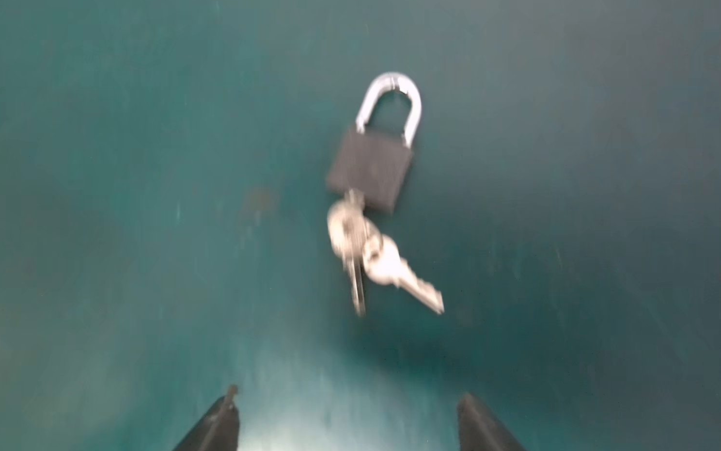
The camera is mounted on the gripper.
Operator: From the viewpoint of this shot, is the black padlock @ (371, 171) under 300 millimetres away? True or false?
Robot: True.
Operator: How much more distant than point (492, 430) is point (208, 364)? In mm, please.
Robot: Around 70 millimetres.
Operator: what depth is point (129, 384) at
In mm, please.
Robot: Around 151 millimetres.
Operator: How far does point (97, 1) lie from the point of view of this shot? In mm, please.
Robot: Around 190 millimetres.
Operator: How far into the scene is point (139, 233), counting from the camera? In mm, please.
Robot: Around 163 millimetres.
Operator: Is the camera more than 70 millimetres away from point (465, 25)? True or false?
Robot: True.
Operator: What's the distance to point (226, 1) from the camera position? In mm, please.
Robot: Around 180 millimetres.
